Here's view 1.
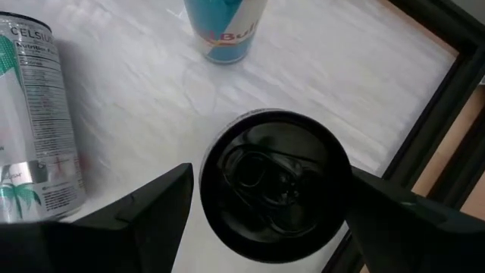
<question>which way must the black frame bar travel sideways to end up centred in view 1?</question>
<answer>left</answer>
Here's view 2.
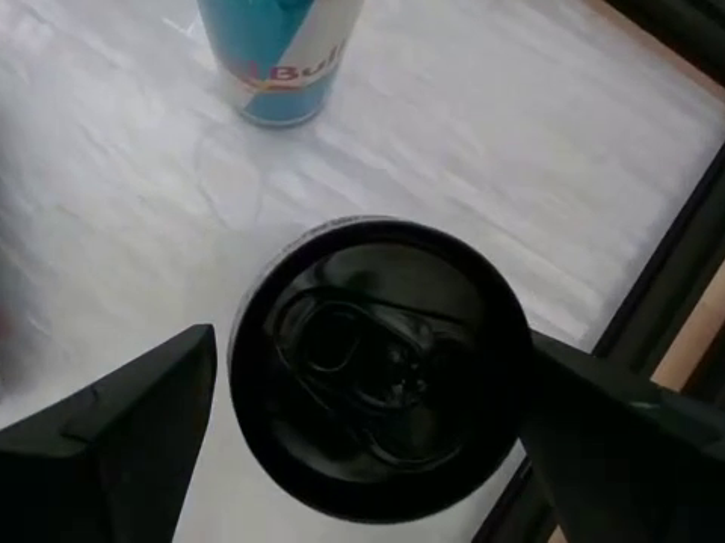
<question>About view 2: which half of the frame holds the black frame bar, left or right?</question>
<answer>right</answer>
